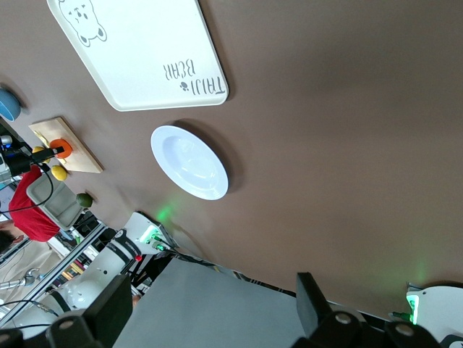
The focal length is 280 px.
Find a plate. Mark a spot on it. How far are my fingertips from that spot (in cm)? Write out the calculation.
Where the fingertips would meet: pixel (214, 277), depth: about 16.4 cm
Plate: pixel (185, 159), depth: about 69.4 cm
Forward = object depth - fingertip depth = 69.4 - 16.4 = 53.0 cm
Right of the fingertips: about -10.7 cm
Down from the fingertips: about -9.9 cm
Distance = sqrt(forward^2 + right^2 + down^2) = sqrt(53.0^2 + (-10.7)^2 + (-9.9)^2) = 55.0 cm
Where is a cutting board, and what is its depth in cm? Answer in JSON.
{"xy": [51, 130], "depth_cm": 104.4}
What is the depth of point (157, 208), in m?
1.04
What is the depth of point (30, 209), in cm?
191.3
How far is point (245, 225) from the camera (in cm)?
77.5
